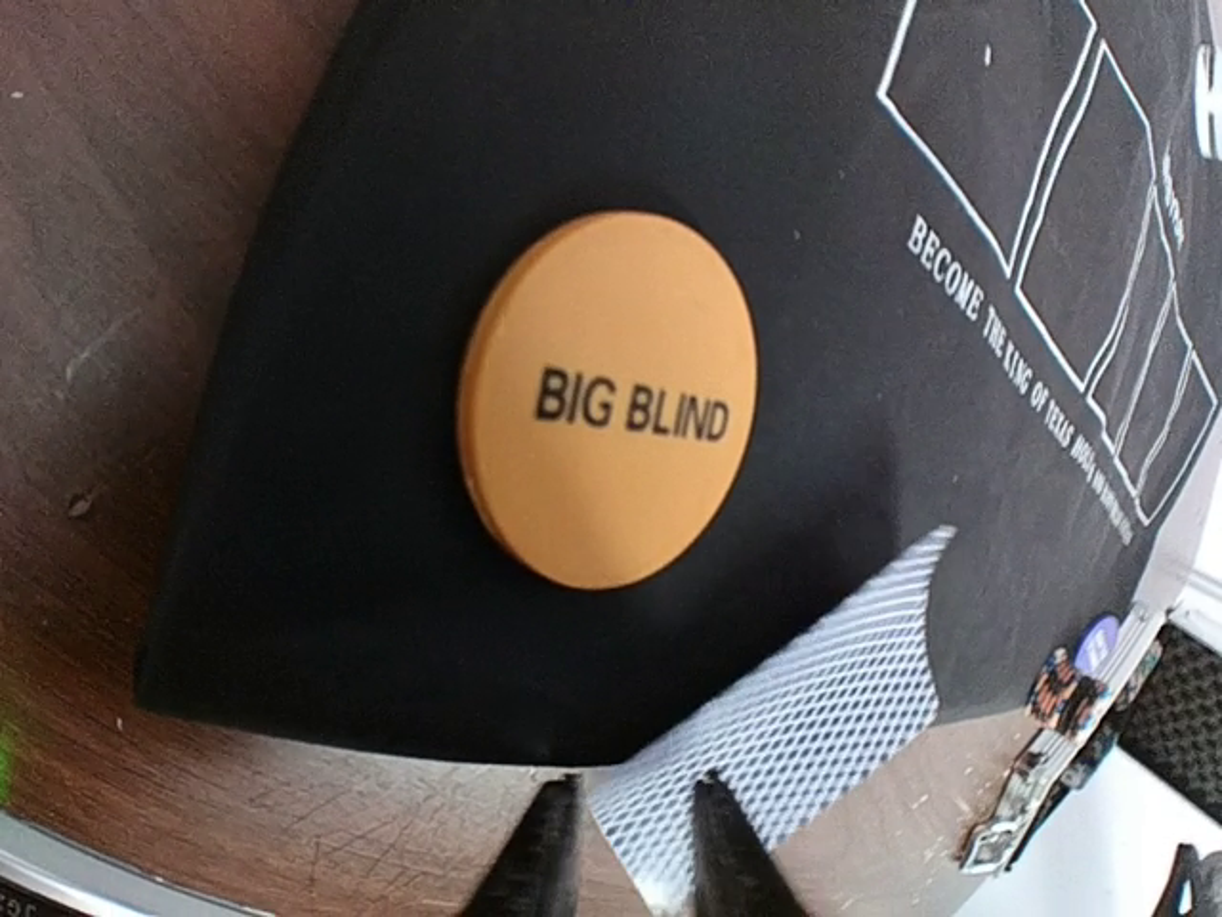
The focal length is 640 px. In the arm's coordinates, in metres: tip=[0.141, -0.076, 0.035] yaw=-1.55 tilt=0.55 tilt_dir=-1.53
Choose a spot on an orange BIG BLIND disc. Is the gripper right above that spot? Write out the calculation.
Orange BIG BLIND disc: at (608, 371)
Where the gripper would land: (580, 732)
Error right in the picture ≈ 0.003 m
Error up in the picture ≈ 0.066 m
Picture right, in the arm's axes = (cos(yaw), sin(yaw)) = (cos(-1.55), sin(-1.55)) = (0.021, -1.000)
Picture up, in the arm's axes = (-sin(yaw), cos(yaw)) = (1.000, 0.021)
Move = error right × picture right + error up × picture up = 0.003 × (0.021, -1.000) + 0.066 × (1.000, 0.021) = (0.066, -0.002) m
Goal = tip + move = (0.141, -0.076) + (0.066, -0.002) = (0.207, -0.078) m
Length of the move = √(0.066² + (-0.002)²) = 0.066 m
Lined up (within 0.02 m)? 0.066 ≥ 0.02, so no
